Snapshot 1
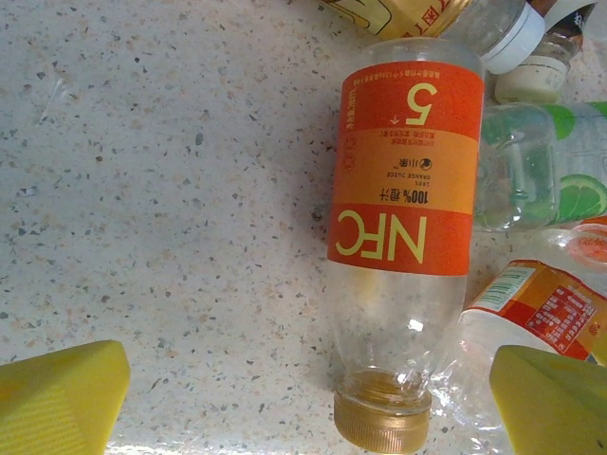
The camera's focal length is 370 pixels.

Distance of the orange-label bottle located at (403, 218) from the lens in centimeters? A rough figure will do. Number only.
13
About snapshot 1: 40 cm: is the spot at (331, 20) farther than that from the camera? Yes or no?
No
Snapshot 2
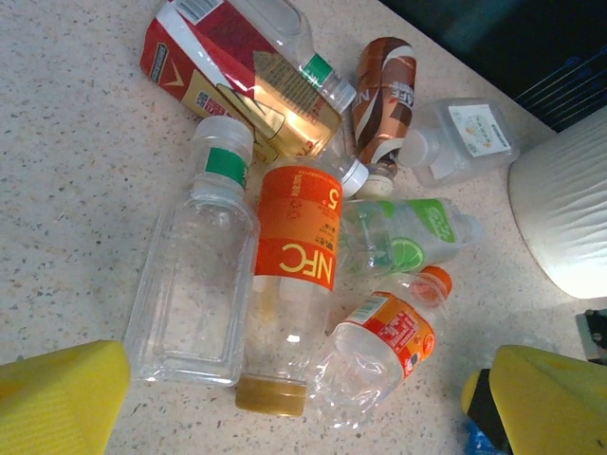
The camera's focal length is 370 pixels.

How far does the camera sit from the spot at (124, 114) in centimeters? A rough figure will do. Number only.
25
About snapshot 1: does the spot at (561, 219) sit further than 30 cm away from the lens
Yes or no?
No
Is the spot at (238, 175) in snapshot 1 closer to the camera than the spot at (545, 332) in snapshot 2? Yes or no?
Yes
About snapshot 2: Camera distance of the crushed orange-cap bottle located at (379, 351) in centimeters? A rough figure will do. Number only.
23
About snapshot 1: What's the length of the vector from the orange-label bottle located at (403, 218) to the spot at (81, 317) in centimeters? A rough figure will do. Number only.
13
